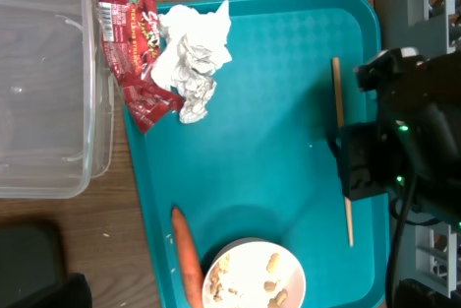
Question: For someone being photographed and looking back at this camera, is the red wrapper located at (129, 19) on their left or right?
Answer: right

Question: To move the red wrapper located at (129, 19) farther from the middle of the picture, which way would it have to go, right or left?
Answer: left

